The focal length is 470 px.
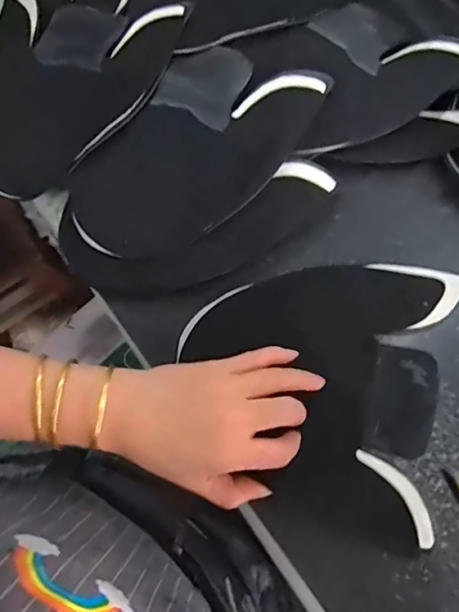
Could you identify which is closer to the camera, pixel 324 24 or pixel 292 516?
pixel 292 516

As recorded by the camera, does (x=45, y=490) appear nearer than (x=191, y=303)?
Yes

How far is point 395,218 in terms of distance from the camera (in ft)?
1.24

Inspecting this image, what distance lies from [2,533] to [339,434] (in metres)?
0.22

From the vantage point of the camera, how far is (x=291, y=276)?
0.37 m

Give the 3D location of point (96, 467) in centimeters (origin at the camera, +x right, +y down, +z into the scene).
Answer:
(-11.5, 14.0, 41.9)

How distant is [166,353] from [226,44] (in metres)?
0.26

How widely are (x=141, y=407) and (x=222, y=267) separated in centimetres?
12.9

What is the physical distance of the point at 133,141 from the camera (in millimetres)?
381

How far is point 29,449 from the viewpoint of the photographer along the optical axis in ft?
1.51

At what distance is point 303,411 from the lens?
325mm

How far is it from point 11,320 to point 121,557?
0.71 m

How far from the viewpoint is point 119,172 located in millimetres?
379

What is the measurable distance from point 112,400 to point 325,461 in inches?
6.25

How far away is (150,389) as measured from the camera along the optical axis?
295 millimetres

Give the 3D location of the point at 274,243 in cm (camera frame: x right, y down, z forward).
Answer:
(3.6, -5.0, 37.1)

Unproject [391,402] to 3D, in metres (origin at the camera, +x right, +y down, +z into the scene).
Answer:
(0.119, 0.070, 0.350)

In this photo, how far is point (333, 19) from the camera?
405mm

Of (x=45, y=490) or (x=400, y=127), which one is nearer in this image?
(x=45, y=490)

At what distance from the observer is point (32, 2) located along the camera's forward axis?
1.456 feet

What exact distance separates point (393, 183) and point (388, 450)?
20.9cm
